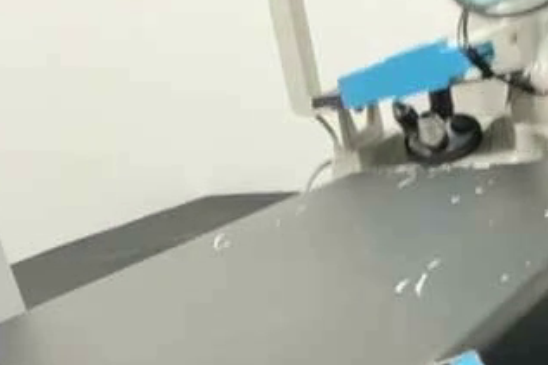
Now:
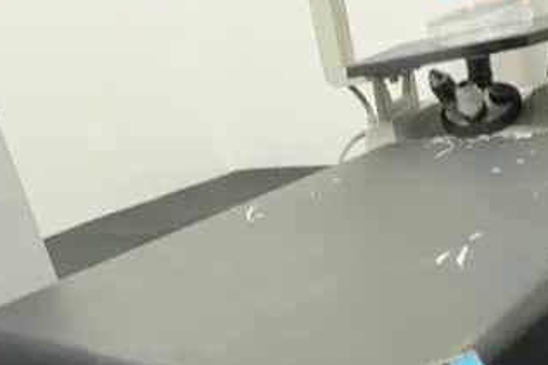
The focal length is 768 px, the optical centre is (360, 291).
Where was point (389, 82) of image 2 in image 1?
[354, 112]
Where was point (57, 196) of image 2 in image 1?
[23, 222]
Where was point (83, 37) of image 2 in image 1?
[50, 65]
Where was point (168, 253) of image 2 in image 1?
[136, 282]
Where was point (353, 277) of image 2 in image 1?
[317, 305]
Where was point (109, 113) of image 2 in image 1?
[76, 140]
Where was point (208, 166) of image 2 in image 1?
[175, 192]
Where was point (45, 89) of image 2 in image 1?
[11, 116]
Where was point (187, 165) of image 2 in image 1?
[155, 191]
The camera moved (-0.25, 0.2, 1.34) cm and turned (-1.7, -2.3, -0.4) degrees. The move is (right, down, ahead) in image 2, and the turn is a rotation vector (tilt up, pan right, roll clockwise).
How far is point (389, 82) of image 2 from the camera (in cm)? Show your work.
Same point in image 1: (354, 112)
Lens distortion: small
With the camera's turn undone = (354, 112) rotated by (1.7, 2.3, 0.4) degrees = (386, 88)
Shift in y = 88 - 82 = 6 px, too small to triangulate
Depth by eye: about 70.2 cm
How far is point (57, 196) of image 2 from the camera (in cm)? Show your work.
Same point in image 1: (23, 222)
Lens distortion: small
With the camera's turn undone = (23, 222) rotated by (1.7, 2.3, 0.4) degrees = (59, 198)
Shift in x = 59 - 57 = 2 px, too small to triangulate
Depth by eye: about 110.0 cm
